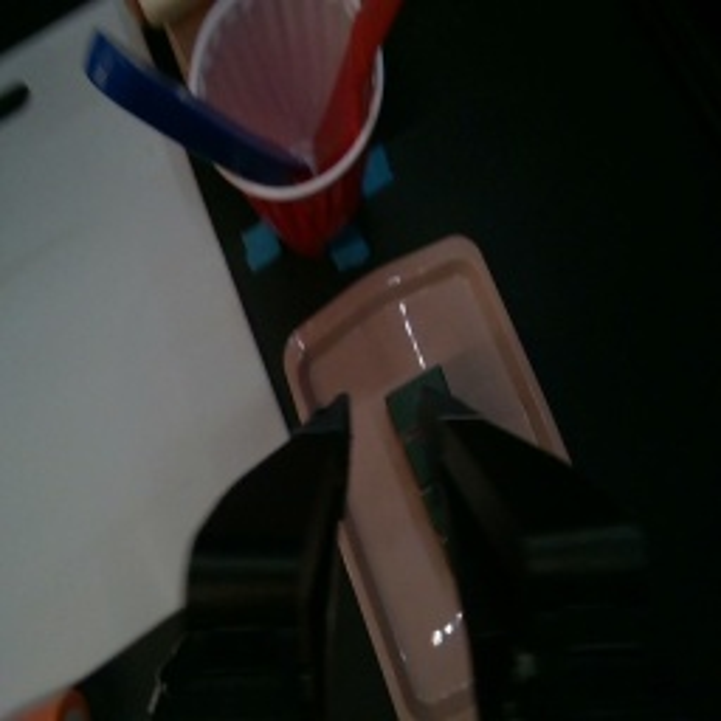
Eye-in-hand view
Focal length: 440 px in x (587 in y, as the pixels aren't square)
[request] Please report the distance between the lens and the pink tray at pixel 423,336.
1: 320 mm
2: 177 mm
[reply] 1
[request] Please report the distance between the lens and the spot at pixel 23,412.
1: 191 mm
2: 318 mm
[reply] 2
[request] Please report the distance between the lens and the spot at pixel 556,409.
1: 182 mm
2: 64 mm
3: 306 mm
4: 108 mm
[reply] 3
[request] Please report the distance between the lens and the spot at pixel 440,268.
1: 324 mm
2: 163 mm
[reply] 1
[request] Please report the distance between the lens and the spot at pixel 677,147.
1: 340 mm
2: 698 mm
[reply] 1
